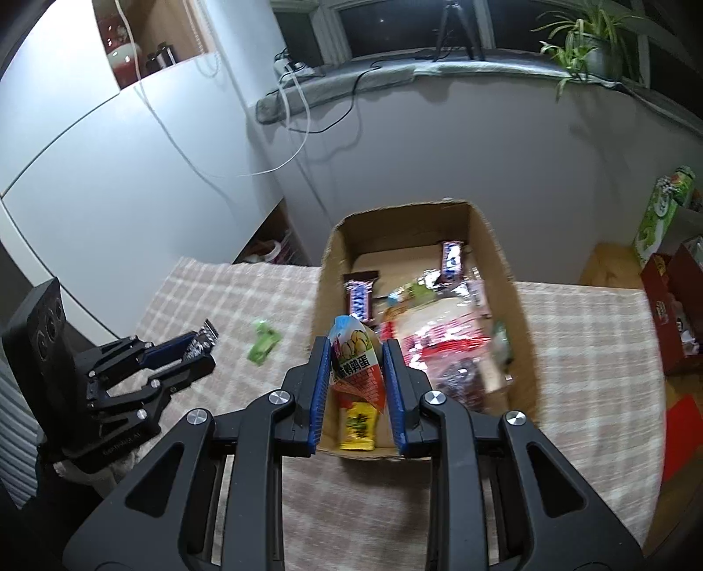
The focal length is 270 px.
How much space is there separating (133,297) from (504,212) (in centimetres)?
83.9

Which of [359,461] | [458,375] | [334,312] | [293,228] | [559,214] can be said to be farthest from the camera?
[293,228]

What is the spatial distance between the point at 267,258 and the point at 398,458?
740 millimetres

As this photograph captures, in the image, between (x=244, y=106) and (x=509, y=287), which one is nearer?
(x=509, y=287)

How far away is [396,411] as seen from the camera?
0.081 meters

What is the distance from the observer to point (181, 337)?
0.179 metres

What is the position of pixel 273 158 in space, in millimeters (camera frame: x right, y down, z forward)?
(-223, -336, 690)

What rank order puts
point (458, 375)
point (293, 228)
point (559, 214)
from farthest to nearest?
point (293, 228) → point (559, 214) → point (458, 375)

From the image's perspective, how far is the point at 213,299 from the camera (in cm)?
37.0

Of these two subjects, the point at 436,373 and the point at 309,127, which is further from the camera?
the point at 309,127

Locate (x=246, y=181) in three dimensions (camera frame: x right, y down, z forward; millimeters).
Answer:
(-280, -253, 644)

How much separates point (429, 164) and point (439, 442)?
608 millimetres

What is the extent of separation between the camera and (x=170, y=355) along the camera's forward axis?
0.556 ft

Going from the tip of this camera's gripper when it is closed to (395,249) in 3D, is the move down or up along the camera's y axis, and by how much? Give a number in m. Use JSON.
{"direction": "up", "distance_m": 0.071}

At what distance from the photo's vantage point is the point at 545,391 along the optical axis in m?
0.180

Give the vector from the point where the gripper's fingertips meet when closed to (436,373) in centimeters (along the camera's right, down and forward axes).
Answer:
(5.5, 2.9, 4.0)

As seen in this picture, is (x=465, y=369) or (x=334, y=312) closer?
(x=465, y=369)

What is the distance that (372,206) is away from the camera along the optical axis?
2.353 feet

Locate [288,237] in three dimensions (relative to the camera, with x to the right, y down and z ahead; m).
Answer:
(-0.213, -0.131, 0.875)

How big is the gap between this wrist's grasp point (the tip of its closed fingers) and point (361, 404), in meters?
0.113

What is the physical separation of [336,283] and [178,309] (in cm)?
29.4

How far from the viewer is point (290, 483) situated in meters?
0.184

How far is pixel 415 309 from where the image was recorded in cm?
22.5

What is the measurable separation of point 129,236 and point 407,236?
0.483m

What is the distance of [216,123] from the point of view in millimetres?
510

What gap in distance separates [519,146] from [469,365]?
52.1 cm

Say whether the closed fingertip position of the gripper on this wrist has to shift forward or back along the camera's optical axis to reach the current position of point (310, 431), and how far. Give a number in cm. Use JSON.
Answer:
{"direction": "back", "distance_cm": 5.9}
